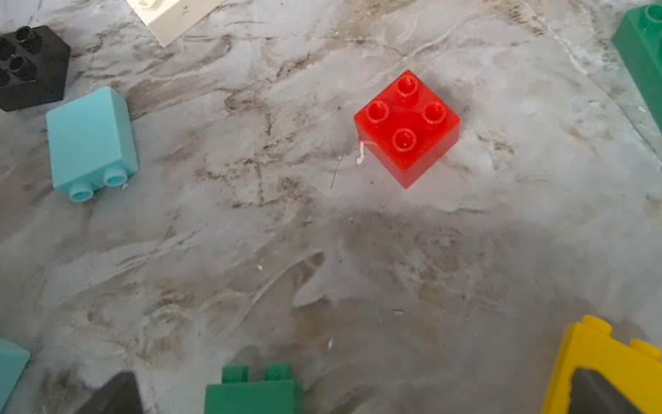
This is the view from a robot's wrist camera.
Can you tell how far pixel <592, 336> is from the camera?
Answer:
It's 0.165 metres away.
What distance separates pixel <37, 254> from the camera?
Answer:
0.229 metres from the camera.
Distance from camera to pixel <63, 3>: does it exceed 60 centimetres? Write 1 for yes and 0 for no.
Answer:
0
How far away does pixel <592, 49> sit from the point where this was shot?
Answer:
It's roughly 0.207 metres from the lens.
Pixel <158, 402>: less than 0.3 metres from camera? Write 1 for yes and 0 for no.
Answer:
1
